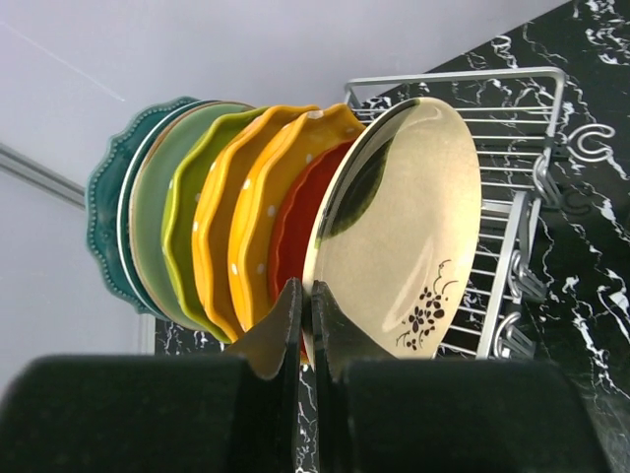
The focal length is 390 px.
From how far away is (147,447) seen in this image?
0.029 metres

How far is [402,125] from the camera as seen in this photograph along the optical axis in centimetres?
16.9

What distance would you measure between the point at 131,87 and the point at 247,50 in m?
0.185

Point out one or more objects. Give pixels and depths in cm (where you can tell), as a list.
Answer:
- yellow-green plate (180, 236): 25.1 cm
- mint green plate (148, 222): 25.9 cm
- teal plate (101, 212): 28.5 cm
- silver wire dish rack (517, 212)
- cream plate (409, 227): 20.7 cm
- red-orange plate (293, 232): 23.4 cm

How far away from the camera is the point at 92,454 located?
0.029 meters

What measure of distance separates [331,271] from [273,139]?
0.365ft

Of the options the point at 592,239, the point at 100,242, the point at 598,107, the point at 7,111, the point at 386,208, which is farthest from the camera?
the point at 7,111

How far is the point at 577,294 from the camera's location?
43.9 cm

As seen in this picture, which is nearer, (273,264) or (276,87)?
(273,264)

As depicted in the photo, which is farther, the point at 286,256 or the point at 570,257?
the point at 570,257

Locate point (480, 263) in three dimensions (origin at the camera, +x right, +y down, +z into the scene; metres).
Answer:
(0.213, 0.030, 0.496)

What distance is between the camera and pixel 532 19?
1.987 feet

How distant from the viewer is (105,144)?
2.166ft

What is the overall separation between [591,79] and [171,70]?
59.8 cm

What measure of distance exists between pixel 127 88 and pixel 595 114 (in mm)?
664

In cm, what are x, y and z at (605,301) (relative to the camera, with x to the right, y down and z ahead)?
(32.4, 6.8, 42.4)

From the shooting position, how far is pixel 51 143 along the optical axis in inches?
25.01

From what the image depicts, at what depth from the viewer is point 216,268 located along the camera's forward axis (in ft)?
0.757
